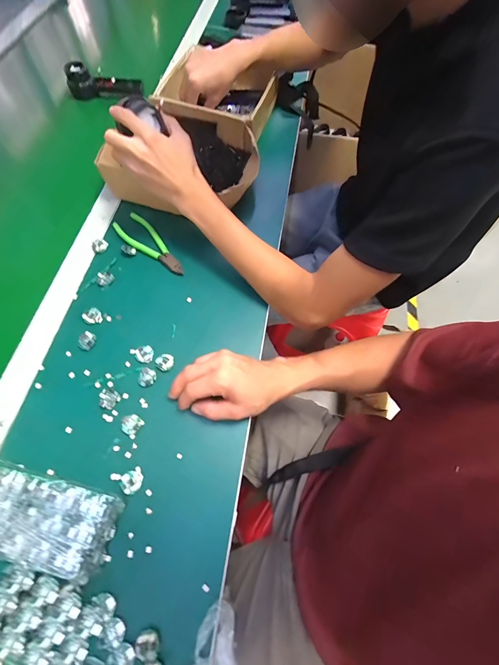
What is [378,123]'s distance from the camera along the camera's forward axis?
523 millimetres

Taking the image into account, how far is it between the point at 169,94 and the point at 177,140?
270 mm

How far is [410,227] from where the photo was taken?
0.333 metres

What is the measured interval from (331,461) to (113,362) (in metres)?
0.355

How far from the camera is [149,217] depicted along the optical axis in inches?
19.98

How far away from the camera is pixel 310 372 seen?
0.380 meters

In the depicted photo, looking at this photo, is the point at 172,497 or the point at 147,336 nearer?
the point at 172,497

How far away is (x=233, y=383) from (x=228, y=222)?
232mm

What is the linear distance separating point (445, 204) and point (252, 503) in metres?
0.668

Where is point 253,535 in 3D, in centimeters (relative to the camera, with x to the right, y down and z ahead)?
(0.9, 42.6, 61.1)

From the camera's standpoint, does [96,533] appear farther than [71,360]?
No

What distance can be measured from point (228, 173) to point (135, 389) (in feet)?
1.334

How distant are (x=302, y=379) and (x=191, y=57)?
580mm

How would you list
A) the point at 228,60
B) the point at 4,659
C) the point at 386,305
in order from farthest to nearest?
1. the point at 386,305
2. the point at 228,60
3. the point at 4,659

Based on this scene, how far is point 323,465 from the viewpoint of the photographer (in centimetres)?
45.0

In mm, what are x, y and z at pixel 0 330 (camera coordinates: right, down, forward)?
(-688, -6, 803)

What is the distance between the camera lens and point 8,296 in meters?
0.810

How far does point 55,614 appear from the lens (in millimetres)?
286

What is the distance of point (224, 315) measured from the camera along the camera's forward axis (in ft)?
1.483

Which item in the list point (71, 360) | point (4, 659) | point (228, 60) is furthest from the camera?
point (228, 60)

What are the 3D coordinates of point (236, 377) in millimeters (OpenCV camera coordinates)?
(-16, 54, 345)

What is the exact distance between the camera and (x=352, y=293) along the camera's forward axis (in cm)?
40.0

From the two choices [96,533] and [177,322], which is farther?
[177,322]
